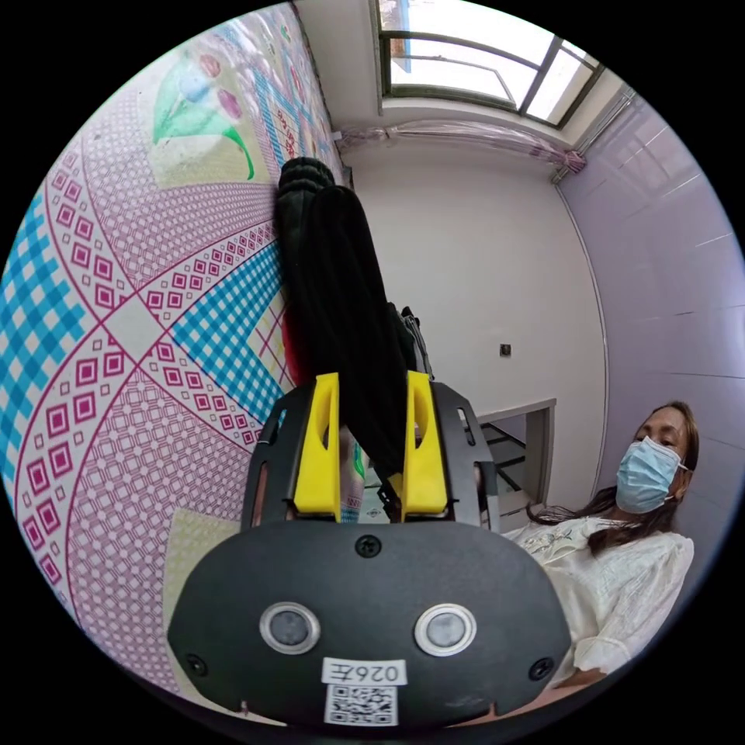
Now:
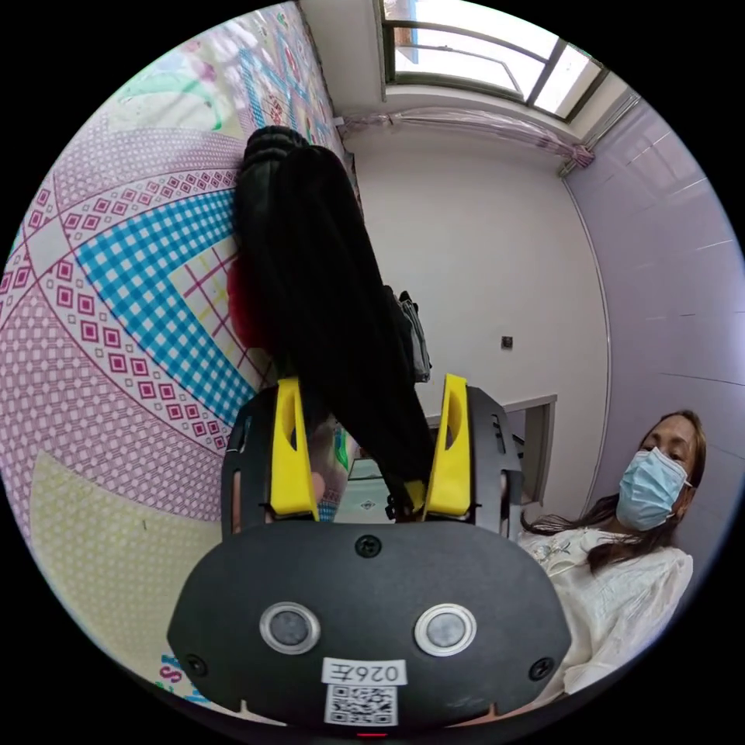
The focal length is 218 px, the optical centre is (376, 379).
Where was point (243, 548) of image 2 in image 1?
on the gripper
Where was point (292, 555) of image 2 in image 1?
on the gripper
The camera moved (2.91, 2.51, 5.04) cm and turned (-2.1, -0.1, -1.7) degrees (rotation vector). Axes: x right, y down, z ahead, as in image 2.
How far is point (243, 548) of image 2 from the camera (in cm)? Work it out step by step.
Same point in image 1: it moves with the camera, so can't triangulate
Depth by eye ≈ 4.2 cm
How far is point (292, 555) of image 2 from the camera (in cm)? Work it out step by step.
Same point in image 1: it moves with the camera, so can't triangulate
Depth by eye ≈ 4.2 cm
